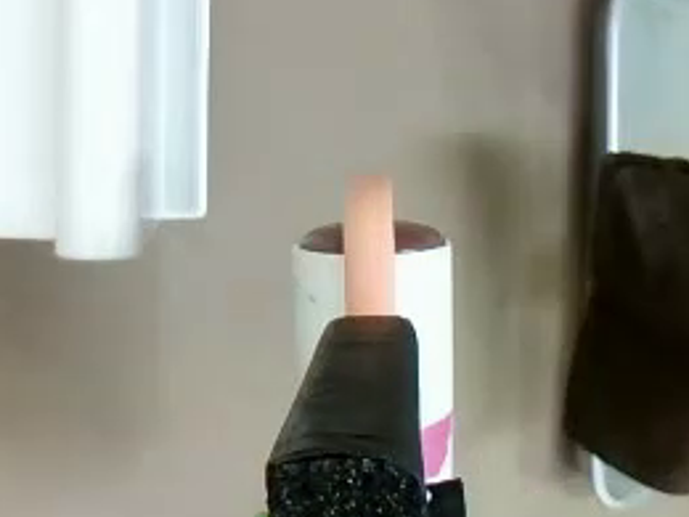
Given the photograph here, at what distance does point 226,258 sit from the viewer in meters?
0.413

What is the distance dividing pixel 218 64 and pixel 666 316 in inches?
9.35

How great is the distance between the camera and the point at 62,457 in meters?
0.368

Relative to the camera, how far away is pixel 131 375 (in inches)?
15.21

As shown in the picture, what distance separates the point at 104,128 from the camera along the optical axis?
272mm

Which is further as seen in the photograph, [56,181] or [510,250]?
[510,250]

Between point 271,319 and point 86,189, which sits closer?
point 86,189

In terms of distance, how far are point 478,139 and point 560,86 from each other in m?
0.085

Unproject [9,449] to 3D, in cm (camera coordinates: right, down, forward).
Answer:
(-12.9, 7.5, 35.3)

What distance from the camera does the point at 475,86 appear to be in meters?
0.512

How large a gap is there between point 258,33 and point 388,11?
8.1cm

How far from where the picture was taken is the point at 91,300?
1.217 ft

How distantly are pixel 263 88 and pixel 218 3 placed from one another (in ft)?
0.142

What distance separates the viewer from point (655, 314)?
44.4cm

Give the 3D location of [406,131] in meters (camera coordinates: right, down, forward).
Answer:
(0.032, -0.064, 0.480)

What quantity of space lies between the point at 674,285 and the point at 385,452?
0.353 meters

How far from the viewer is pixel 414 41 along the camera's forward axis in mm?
477

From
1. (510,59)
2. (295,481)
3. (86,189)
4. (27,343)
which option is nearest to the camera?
(295,481)

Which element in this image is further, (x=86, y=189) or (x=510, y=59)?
(x=510, y=59)

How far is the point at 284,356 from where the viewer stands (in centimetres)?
44.1

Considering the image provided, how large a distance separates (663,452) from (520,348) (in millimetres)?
125

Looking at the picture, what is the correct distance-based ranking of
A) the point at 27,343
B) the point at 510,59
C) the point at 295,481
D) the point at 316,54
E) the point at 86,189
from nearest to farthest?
the point at 295,481, the point at 86,189, the point at 27,343, the point at 316,54, the point at 510,59

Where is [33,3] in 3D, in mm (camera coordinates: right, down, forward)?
(-94, -78, 276)
